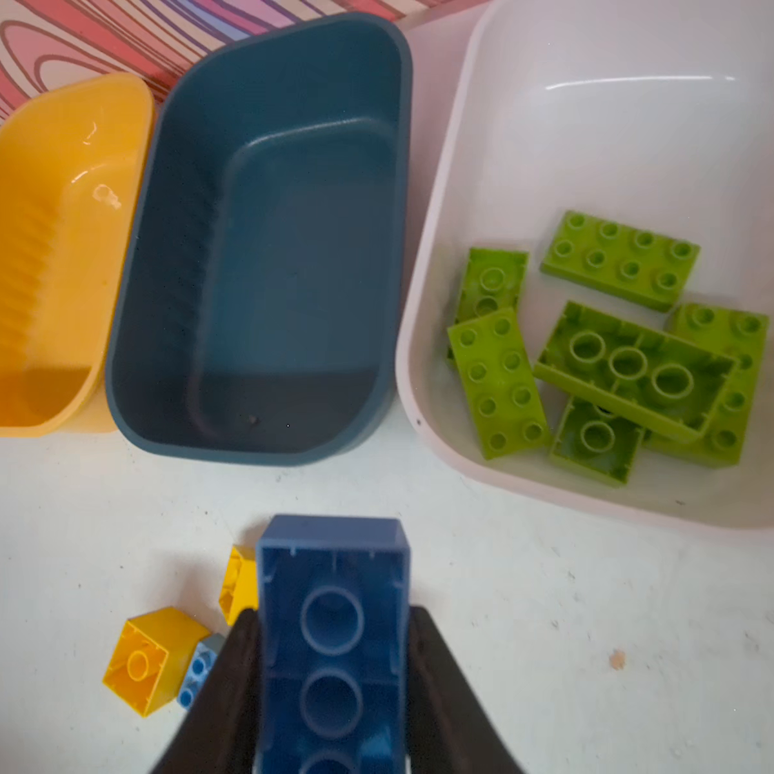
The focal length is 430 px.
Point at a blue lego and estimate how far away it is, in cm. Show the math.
Location: (333, 562)
Opposite edges: (262, 644), (406, 644)
Apparent size = 406 - 262 = 144 px
Physical size ~ 2.8 cm
Depth = focal length * physical size / apparent size = 430 * 2.8 / 144 = 8.4 cm
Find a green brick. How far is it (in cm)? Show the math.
Location: (634, 264)
Opposite edges: (608, 292), (630, 226)
Apparent size = sqrt((630 - 608)**2 + (292 - 226)**2) = 70 px
Physical size ~ 3.5 cm
Depth = focal length * physical size / apparent size = 430 * 3.5 / 70 = 21.5 cm
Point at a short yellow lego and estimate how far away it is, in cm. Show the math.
Location: (148, 665)
Opposite edges: (118, 640), (183, 675)
Apparent size = sqrt((183 - 118)**2 + (675 - 640)**2) = 74 px
Physical size ~ 3.9 cm
Depth = focal length * physical size / apparent size = 430 * 3.9 / 74 = 22.7 cm
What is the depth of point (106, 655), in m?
0.278
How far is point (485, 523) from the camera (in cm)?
22.5
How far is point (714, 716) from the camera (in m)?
0.180
